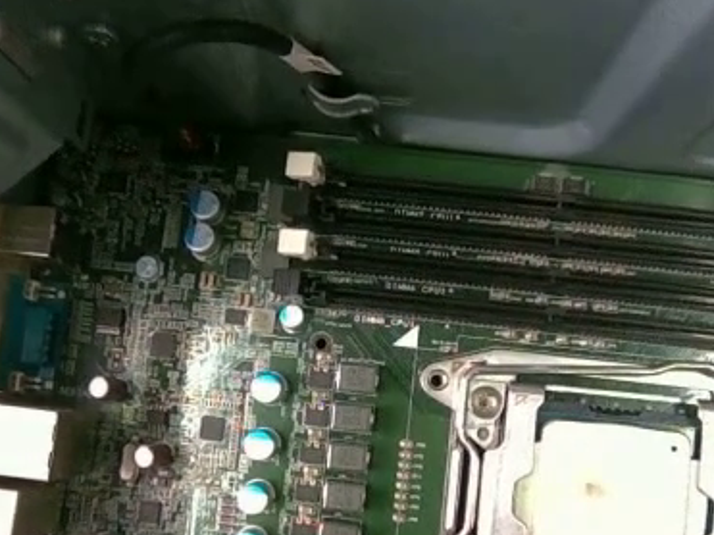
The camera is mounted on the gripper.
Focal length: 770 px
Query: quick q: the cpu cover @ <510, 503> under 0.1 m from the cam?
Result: no
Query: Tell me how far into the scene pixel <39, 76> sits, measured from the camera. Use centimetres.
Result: 15.4 cm
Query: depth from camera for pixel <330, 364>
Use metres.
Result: 0.205 m
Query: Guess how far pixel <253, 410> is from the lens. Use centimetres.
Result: 20.3 cm
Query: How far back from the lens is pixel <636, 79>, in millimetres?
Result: 169 mm
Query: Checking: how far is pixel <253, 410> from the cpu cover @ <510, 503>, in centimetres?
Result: 7.2 cm
